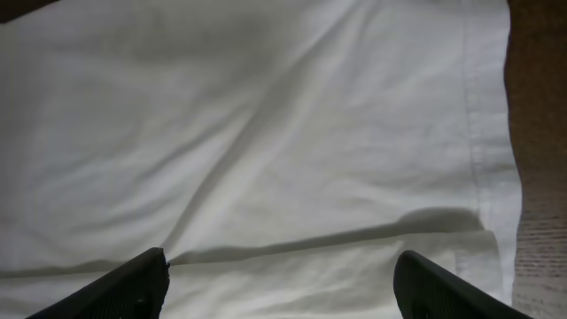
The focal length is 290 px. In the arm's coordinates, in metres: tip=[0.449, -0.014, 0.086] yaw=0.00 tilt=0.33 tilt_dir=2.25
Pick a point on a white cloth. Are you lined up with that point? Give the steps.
White cloth: at (233, 129)
Where the gripper would land: (312, 189)
Error right in the picture ≈ -0.052 m
Error up in the picture ≈ 0.037 m
Picture right, in the arm's axes = (cos(yaw), sin(yaw)) = (cos(0.00), sin(0.00)) = (1.000, 0.000)
Picture up, in the arm's axes = (-sin(yaw), cos(yaw)) = (0.000, 1.000)
Move = error right × picture right + error up × picture up = -0.052 × (1.000, 0.000) + 0.037 × (0.000, 1.000) = (-0.052, 0.037) m
New position = tip + move = (0.449, -0.014) + (-0.052, 0.037) = (0.397, 0.023) m
Distance to move = √((-0.052)² + 0.037²) = 0.064 m
Lined up (within 0.02 m)? 0.064 ≥ 0.02, so no
